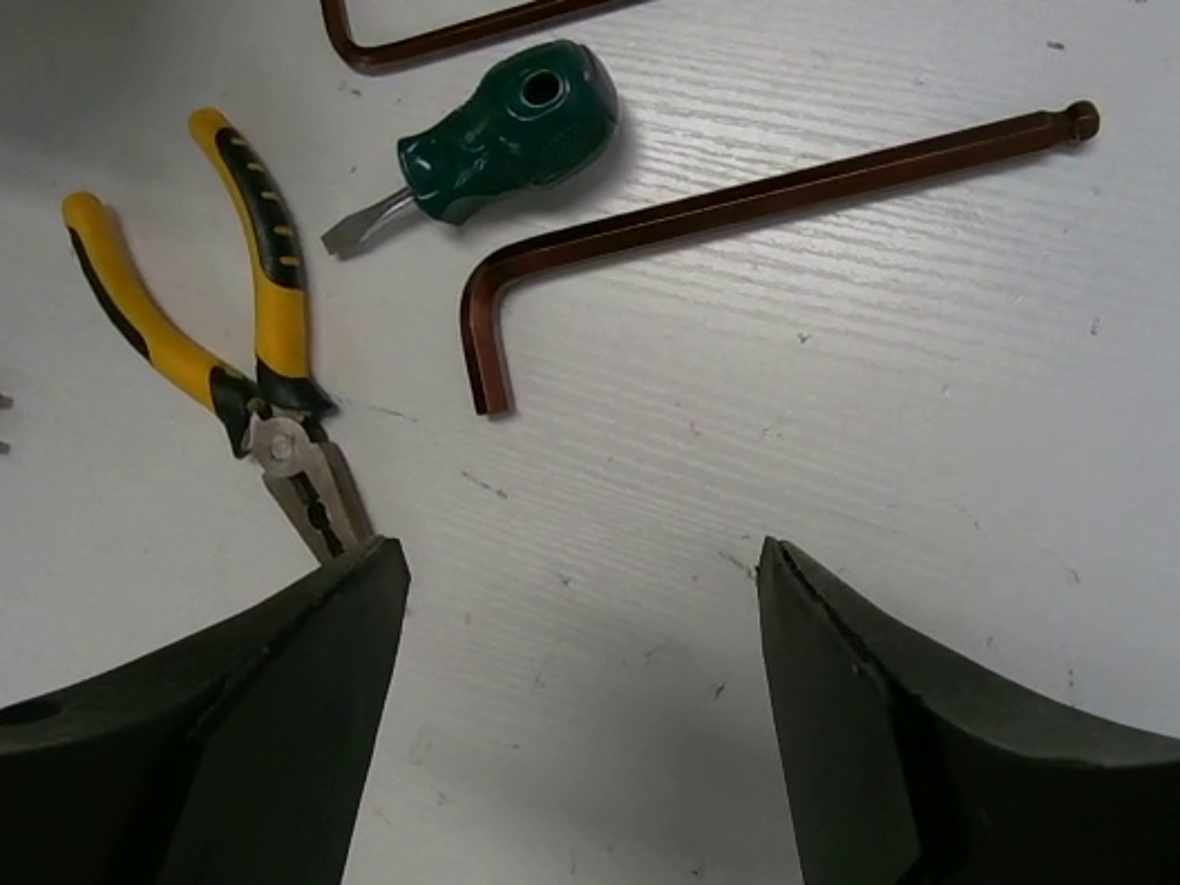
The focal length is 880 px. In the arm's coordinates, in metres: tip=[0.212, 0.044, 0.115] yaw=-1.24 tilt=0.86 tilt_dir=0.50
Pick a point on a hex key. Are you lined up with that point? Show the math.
Hex key: at (1022, 135)
Where the gripper would land if it went straight down: (666, 502)
Gap right in the image ≈ 0.094 m
Gap up in the image ≈ 0.098 m
Image right, in the arm's axes = (cos(yaw), sin(yaw)) = (cos(-1.24), sin(-1.24)) = (0.325, -0.946)
Image up, in the arm's axes = (-sin(yaw), cos(yaw)) = (0.946, 0.325)
Move = gap right · image right + gap up · image up = 0.094 · (0.325, -0.946) + 0.098 · (0.946, 0.325) = (0.123, -0.057) m
Target = tip + move = (0.212, 0.044) + (0.123, -0.057) = (0.335, -0.013) m
Length of the move = √(0.123² + (-0.057)²) = 0.136 m
Lined up (within 0.02 m)? 0.136 ≥ 0.02, so no
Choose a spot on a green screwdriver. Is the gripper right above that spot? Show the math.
Green screwdriver: at (539, 117)
Where the gripper would land if it went straight down: (666, 502)
Gap right in the image ≈ -0.029 m
Gap up in the image ≈ 0.101 m
Image right, in the arm's axes = (cos(yaw), sin(yaw)) = (cos(-1.24), sin(-1.24)) = (0.325, -0.946)
Image up, in the arm's axes = (-sin(yaw), cos(yaw)) = (0.946, 0.325)
Move = gap right · image right + gap up · image up = -0.029 · (0.325, -0.946) + 0.101 · (0.946, 0.325) = (0.086, 0.060) m
Target = tip + move = (0.212, 0.044) + (0.086, 0.060) = (0.298, 0.104) m
Length of the move = √(0.086² + 0.060²) = 0.105 m
Lined up (within 0.02 m)? 0.105 ≥ 0.02, so no
